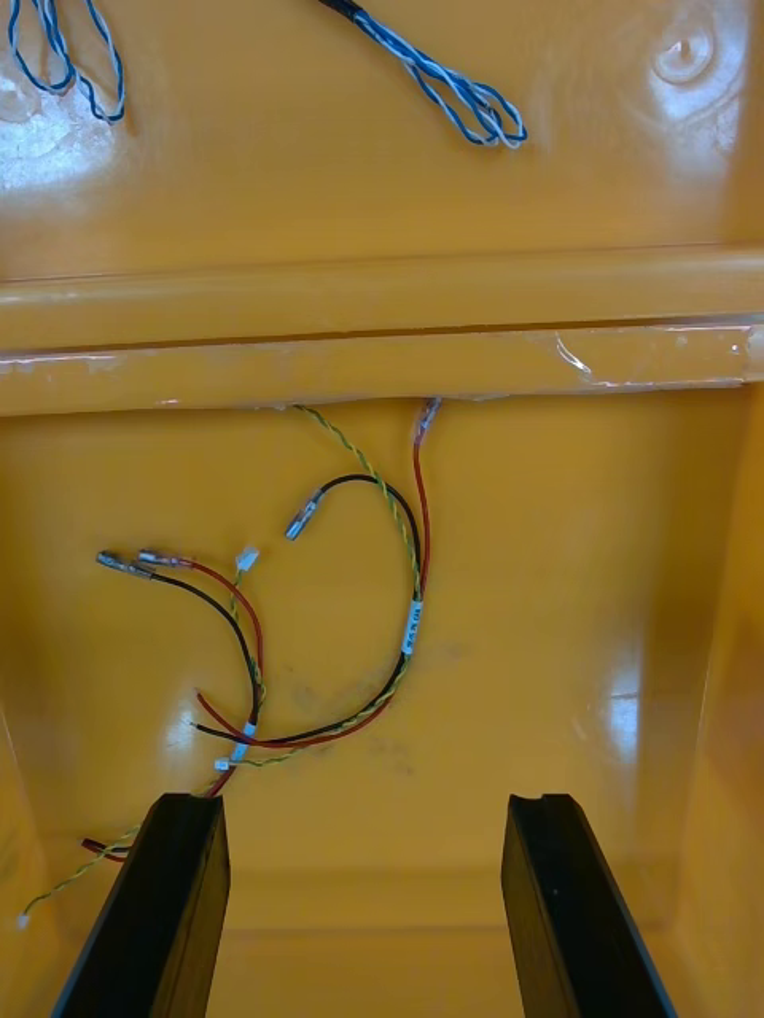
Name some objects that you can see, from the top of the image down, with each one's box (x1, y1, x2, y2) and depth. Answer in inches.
1. blue white twisted cable: [320, 0, 528, 150], 7.7 in
2. yellow plastic bin: [0, 0, 764, 1018], 8.1 in
3. red black wire harness: [81, 399, 441, 862], 9.7 in

